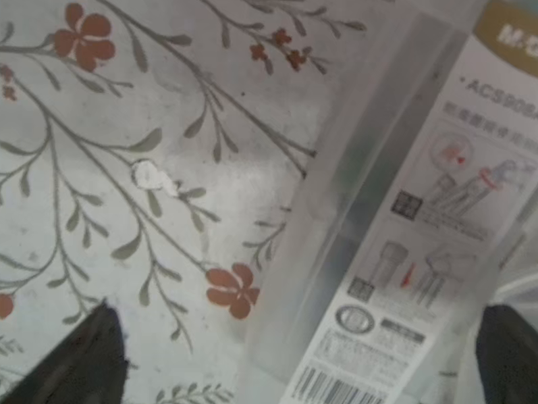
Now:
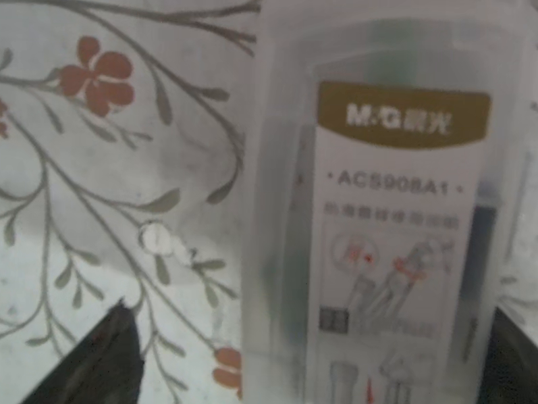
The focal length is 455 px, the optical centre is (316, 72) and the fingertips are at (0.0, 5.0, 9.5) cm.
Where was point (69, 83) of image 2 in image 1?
[61, 45]
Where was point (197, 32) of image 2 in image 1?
out of view
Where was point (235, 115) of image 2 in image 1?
[198, 57]
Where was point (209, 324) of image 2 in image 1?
[199, 248]
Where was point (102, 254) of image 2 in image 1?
[103, 195]
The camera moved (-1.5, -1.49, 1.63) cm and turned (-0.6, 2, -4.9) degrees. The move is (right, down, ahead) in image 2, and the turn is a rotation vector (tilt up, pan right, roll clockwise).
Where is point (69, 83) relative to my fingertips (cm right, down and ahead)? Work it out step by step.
In image 1: (61, 45)
Lens distortion: small
With the camera's turn undone = (61, 45) rotated by (0.6, -2, 4.9) degrees = (43, 17)
Parallax in y = 17 - 83 = -66 px
Pixels from centre = 17 - 72 = -55 px
Depth = (focal length · move down - pixels from centre · move ahead) / parallax = (455 · (-1.49) - (-55) · 1.63) / (-66) = (-677.95 - (-89.65)) / (-66) = -588.3 / (-66) = 8.9 cm
Right of the camera = (x - centre x) · depth / focal length = (69 - 316) · 8.9 / 455 = -4.8 cm
Down from the camera = (y - centre y) · depth / focal length = (83 - 72) · 8.9 / 455 = 0.2 cm
From the fingertips = (right, down, depth) - fingertips = (-4.8, 0.2, 8.9) - (0.0, 5.0, 9.5) = (-4.8, -4.8, -0.6) cm
Is that point where the fingertips would close? no
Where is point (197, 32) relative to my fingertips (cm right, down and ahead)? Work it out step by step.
In image 1: out of view, so can't triangulate
Estimated depth ≈ 8.6 cm
Right of the camera = (x - centre x) · depth / focal length = (197 - 316) · 8.6 / 455 = -2.2 cm
Down from the camera = (y - centre y) · depth / focal length = (32 - 72) · 8.6 / 455 = -0.8 cm
From the fingertips = (right, down, depth) - fingertips = (-2.2, -0.8, 8.6) - (0.0, 5.0, 9.5) = (-2.2, -5.8, -0.9) cm
Is that point where the fingertips would close? no
